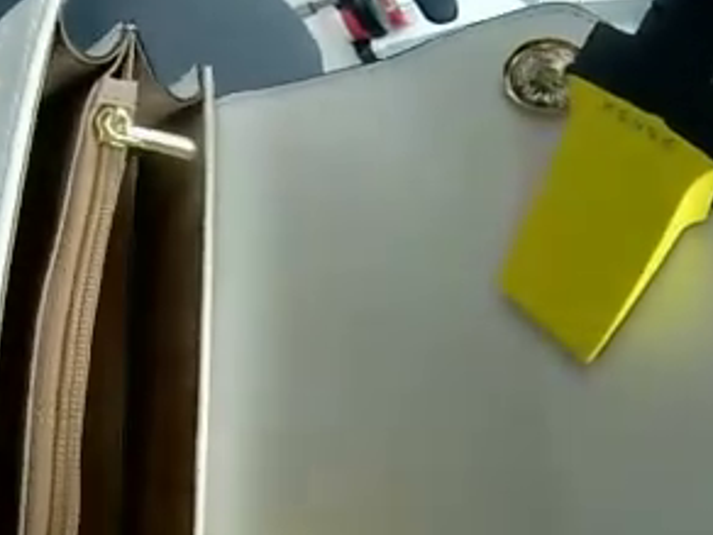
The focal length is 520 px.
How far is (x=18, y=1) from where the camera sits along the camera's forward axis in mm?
218

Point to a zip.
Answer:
(47, 465)

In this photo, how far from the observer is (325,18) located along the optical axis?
3011 millimetres

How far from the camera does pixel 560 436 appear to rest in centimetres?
8.9

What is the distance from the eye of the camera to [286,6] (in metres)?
0.555

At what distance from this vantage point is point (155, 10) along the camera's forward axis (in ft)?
1.075

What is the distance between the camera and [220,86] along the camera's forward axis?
1.257 feet

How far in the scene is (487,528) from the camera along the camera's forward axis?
89 mm
